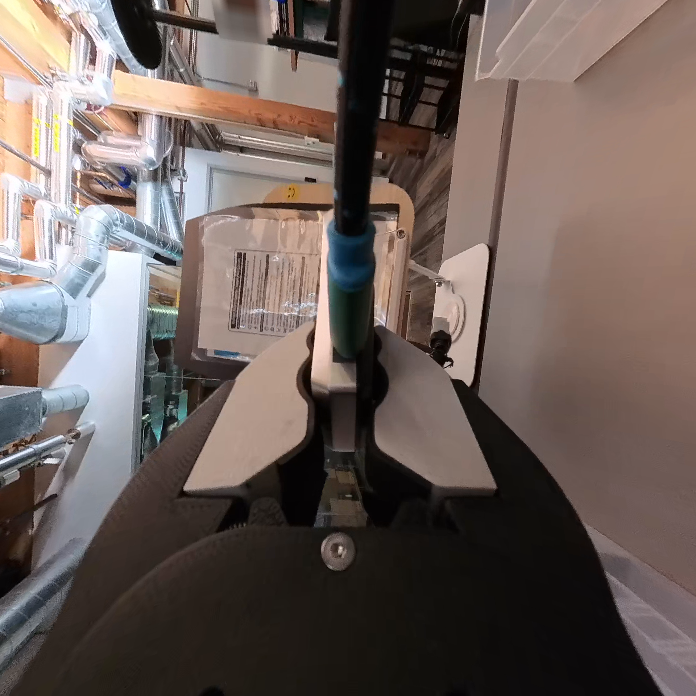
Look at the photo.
Along the camera's viewing axis, the spot at pixel (113, 223) is 2368 mm out.
Along the camera's viewing axis, the spot at pixel (455, 456) is 70 mm out.
Along the camera's viewing axis, the spot at pixel (36, 141) is 2189 mm out.
